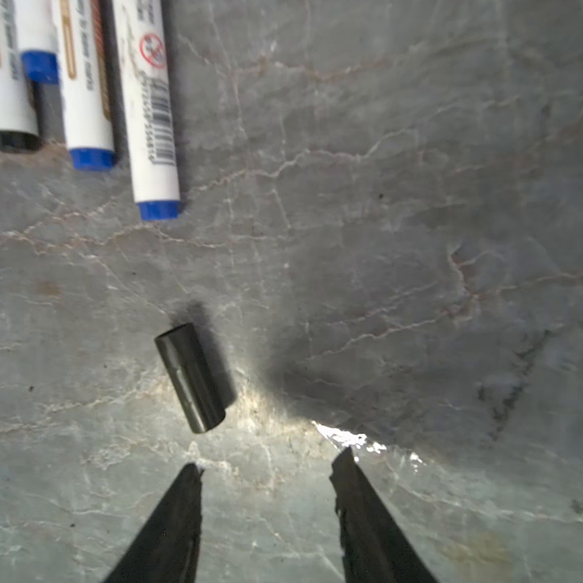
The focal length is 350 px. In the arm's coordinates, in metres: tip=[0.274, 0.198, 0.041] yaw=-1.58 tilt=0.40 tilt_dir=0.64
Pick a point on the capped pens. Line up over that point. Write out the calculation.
Capped pens: pixel (90, 66)
Where the gripper would land: (287, 424)
Gap right in the picture ~ -0.062 m
Gap up in the picture ~ 0.111 m
Picture right, in the arm's axes = (cos(yaw), sin(yaw)) = (cos(-1.58), sin(-1.58)) = (-0.009, -1.000)
Picture up, in the arm's axes = (-sin(yaw), cos(yaw)) = (1.000, -0.009)
Move = gap right * picture right + gap up * picture up = -0.062 * (-0.009, -1.000) + 0.111 * (1.000, -0.009) = (0.112, 0.061) m
New position = tip + move = (0.274, 0.198) + (0.112, 0.061) = (0.386, 0.259) m
Length of the move = sqrt(0.112**2 + 0.061**2) = 0.128 m
Lined up to begin with (within 0.02 m)? 0.128 >= 0.02, so no
